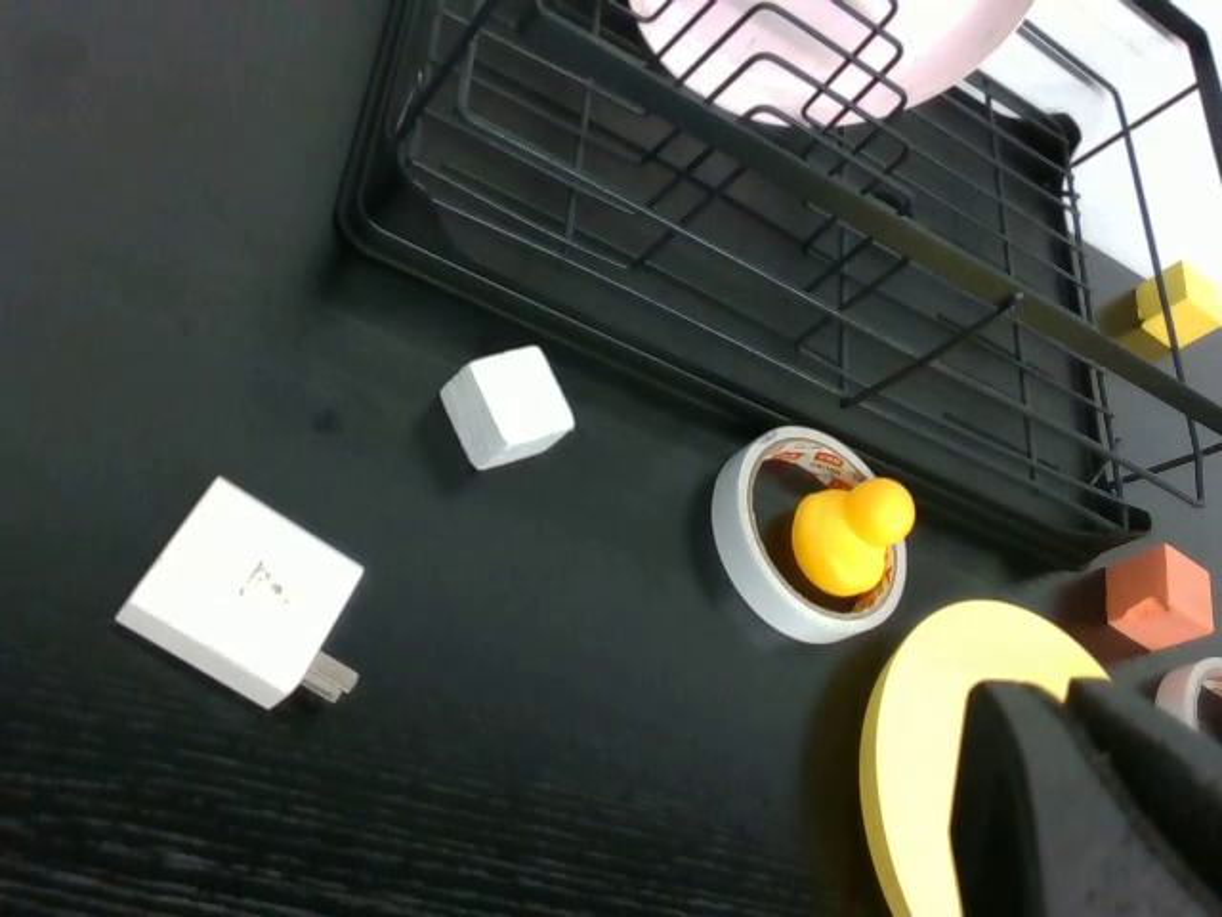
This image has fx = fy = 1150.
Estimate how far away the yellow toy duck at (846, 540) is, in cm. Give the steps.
Physical size ≈ 4.9 cm
Opposite edges: (796, 552), (911, 526)
Size in pixels = √((911 - 796)² + (552 - 526)²) = 118 px
Distance from the camera = focal length × physical size / size in pixels = 1150 × 4.9 / 118 = 47.8 cm
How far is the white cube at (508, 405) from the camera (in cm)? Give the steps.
Physical size ≈ 4.2 cm
Opposite edges: (455, 431), (555, 384)
Size in pixels = √((555 - 455)² + (431 - 384)²) = 110 px
Distance from the camera = focal length × physical size / size in pixels = 1150 × 4.2 / 110 = 43.9 cm
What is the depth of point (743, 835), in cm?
43.0
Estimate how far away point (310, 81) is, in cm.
48.1
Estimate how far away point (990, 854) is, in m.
0.101
